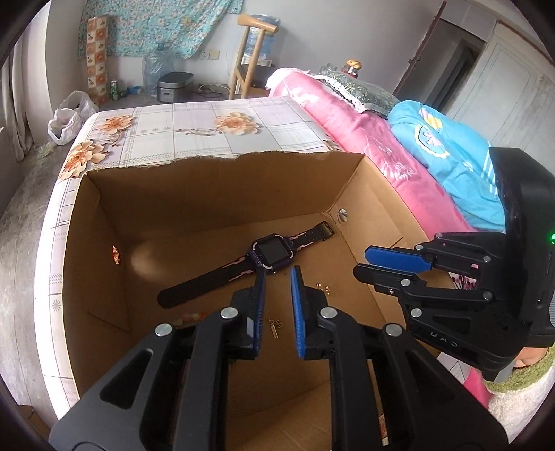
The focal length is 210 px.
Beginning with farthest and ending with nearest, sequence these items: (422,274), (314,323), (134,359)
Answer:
(422,274) → (314,323) → (134,359)

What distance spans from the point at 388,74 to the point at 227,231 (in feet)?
8.938

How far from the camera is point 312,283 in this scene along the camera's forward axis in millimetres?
245

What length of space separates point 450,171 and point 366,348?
0.654m

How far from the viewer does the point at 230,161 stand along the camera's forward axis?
7.05 inches

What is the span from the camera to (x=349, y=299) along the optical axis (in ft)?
0.802

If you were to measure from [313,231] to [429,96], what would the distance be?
364.3 centimetres

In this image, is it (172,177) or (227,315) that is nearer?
(227,315)

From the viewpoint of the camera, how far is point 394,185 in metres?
0.398

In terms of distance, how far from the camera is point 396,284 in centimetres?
12.9

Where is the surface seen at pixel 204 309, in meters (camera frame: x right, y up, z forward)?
(-0.075, -0.089, 0.192)

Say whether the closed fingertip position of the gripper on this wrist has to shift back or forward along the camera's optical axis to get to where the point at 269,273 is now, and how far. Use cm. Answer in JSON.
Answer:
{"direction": "forward", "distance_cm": 10.2}

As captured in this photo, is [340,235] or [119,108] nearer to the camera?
[340,235]

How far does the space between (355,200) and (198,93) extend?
173.6 centimetres

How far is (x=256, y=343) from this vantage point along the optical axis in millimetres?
70

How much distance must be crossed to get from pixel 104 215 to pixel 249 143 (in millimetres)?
294

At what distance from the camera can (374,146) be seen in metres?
0.457

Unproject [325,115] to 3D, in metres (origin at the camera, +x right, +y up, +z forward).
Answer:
(0.128, 0.291, 0.526)

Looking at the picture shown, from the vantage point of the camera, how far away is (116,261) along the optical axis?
171 mm

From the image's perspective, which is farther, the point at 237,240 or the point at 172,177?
the point at 237,240

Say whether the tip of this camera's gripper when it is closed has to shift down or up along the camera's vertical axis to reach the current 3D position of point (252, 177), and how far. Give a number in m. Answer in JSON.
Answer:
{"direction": "up", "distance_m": 0.077}

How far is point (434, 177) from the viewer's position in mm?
511

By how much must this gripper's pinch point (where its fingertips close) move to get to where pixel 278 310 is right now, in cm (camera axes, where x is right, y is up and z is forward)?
(0.0, -6.1, 8.4)

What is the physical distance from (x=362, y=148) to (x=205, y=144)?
0.344m

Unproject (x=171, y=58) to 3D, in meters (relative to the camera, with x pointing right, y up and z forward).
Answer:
(-0.858, 1.298, 1.171)

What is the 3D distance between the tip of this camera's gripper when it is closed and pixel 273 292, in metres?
0.105

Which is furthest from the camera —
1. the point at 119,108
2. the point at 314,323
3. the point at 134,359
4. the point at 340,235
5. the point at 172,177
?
the point at 119,108
